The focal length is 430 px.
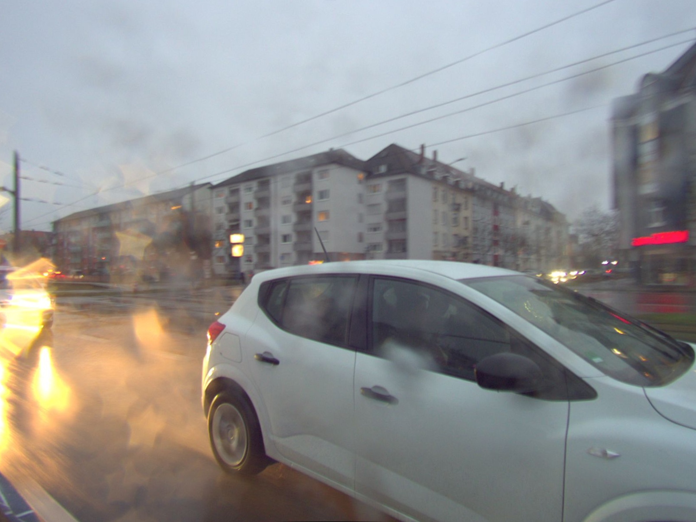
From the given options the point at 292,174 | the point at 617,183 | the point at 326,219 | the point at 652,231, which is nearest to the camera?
the point at 652,231

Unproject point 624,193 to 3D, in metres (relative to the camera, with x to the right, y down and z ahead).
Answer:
(23.40, -5.59, 37.46)

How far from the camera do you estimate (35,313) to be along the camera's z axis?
11.2m

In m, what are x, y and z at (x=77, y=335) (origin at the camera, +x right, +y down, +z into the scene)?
(-6.23, 1.66, 9.81)

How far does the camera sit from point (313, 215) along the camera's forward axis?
57.9 m

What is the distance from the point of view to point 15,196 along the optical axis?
2514 centimetres

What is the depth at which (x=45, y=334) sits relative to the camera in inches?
389

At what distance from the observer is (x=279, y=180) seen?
204ft

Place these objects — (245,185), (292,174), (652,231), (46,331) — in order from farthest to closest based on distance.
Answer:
(245,185) → (292,174) → (652,231) → (46,331)

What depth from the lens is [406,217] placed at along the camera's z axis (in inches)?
2244

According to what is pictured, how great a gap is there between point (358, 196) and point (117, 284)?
31.9 meters

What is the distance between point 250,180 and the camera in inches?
2580

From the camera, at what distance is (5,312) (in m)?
10.6

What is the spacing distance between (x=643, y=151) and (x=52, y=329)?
41002 mm

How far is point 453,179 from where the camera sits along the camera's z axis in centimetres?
6941

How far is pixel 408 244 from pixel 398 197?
6233mm

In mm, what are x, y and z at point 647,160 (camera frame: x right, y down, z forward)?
(23586, -7663, 34895)

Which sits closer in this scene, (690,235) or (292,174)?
(690,235)

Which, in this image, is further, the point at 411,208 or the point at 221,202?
the point at 221,202

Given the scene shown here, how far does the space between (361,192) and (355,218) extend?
3816 millimetres

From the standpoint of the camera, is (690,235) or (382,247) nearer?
(690,235)

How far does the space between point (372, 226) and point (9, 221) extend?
41.9 m

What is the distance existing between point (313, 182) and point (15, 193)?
3681 centimetres
